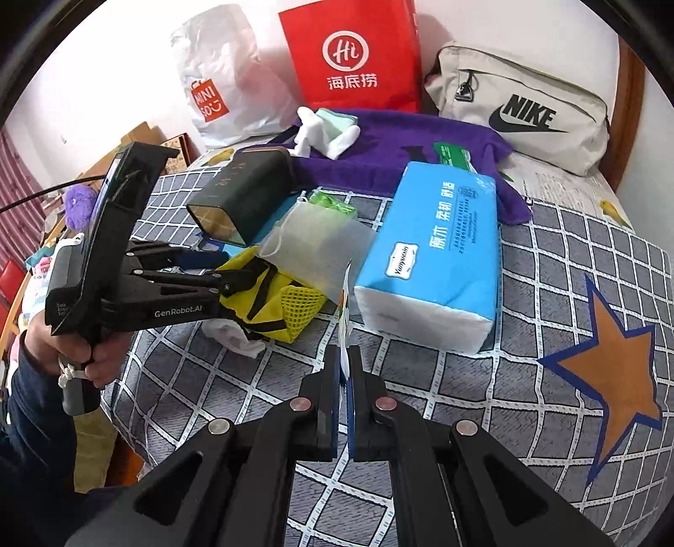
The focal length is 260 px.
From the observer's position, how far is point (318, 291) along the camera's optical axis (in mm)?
202

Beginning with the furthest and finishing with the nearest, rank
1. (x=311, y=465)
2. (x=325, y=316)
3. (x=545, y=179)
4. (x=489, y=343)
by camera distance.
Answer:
1. (x=545, y=179)
2. (x=325, y=316)
3. (x=489, y=343)
4. (x=311, y=465)

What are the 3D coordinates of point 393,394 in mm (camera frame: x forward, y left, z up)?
(165, -35, -74)

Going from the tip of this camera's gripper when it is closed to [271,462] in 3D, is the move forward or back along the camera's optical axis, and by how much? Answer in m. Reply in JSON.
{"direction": "back", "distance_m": 0.077}

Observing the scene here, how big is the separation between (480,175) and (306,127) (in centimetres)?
24.3

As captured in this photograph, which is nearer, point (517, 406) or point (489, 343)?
point (517, 406)

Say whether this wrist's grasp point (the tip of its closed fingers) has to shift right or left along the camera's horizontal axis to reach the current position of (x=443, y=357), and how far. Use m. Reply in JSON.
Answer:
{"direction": "right", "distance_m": 0.071}

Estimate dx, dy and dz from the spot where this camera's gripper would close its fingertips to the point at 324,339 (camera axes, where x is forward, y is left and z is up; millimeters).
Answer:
(66, 15, -4)

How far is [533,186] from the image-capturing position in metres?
0.271

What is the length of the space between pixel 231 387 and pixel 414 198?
211 millimetres

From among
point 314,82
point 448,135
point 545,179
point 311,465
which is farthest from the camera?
point 314,82

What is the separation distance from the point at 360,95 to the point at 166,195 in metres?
0.422

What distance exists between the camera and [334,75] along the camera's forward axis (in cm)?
36.6

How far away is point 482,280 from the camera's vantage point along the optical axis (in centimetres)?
14.1

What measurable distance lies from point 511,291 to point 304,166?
27.0cm

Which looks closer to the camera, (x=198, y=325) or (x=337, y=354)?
(x=337, y=354)

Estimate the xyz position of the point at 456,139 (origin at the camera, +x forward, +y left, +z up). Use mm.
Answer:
(338, -183, 236)

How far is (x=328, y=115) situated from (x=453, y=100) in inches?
8.34

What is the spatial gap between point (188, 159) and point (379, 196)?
84.3 centimetres

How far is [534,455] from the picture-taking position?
0.358 feet

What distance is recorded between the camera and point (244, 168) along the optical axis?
26.5 cm

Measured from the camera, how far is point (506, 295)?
188 millimetres

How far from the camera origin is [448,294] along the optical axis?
5.52 inches

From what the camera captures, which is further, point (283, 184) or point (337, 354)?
point (283, 184)

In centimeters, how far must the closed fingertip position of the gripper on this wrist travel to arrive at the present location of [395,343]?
6.7

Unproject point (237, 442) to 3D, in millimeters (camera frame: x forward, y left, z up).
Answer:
(64, 32, -47)

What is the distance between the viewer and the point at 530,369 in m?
0.147
